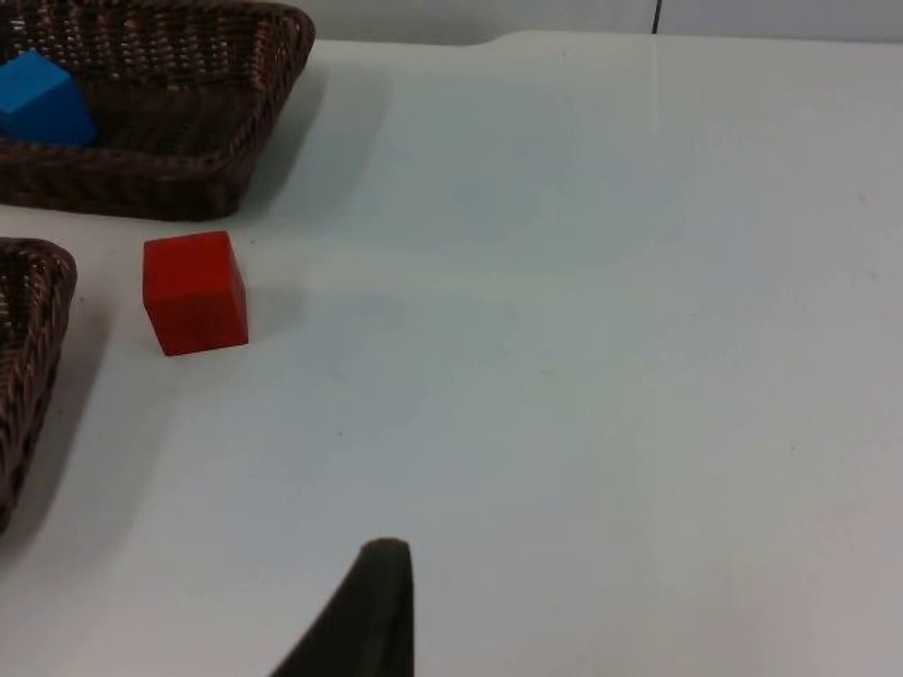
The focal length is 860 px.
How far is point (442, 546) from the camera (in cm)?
41.9
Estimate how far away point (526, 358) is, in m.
0.50
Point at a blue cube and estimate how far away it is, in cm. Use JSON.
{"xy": [43, 102], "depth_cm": 57.1}
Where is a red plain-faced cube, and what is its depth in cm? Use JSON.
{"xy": [192, 278], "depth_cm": 47.3}
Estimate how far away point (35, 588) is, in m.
0.41
